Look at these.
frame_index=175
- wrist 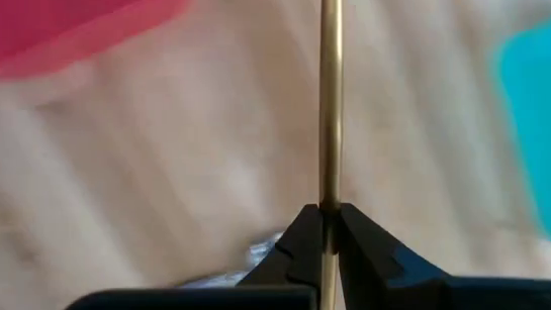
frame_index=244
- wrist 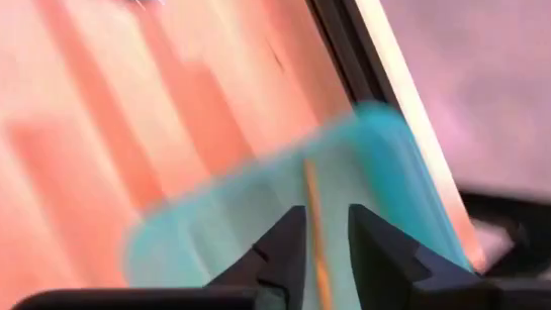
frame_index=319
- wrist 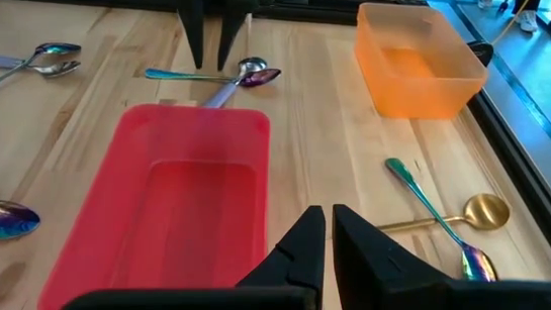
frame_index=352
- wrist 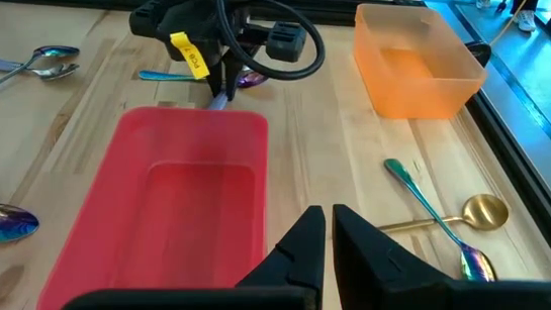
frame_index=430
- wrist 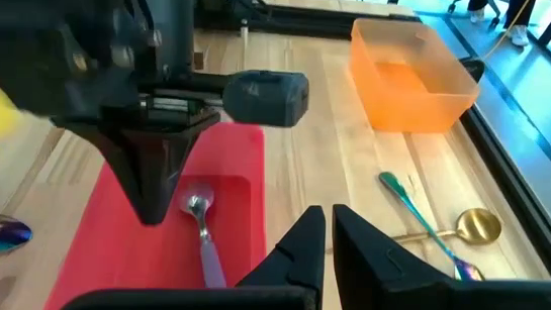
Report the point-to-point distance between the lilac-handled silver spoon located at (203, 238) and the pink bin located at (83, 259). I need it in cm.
9.1
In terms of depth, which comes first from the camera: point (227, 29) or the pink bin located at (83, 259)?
pink bin located at (83, 259)
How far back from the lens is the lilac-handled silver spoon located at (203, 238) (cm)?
29.1
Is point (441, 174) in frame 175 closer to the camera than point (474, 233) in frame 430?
Yep.
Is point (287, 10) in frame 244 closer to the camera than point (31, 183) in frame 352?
Yep.
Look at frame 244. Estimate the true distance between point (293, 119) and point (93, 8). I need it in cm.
13.1
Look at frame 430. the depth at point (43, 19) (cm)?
10.7
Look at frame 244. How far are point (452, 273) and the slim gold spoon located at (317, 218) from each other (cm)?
14.0
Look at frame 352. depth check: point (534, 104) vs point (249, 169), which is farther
point (534, 104)
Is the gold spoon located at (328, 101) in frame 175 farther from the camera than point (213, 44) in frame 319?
Nope.
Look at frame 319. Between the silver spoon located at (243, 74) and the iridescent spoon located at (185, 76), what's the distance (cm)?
7.5
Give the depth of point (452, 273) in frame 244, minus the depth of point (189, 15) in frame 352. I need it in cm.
-24.4
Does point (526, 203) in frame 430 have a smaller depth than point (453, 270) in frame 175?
Nope.
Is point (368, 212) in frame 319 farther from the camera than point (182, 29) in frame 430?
Yep.
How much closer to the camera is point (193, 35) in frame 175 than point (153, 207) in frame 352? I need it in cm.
10.7
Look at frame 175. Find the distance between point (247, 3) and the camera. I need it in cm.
20.2
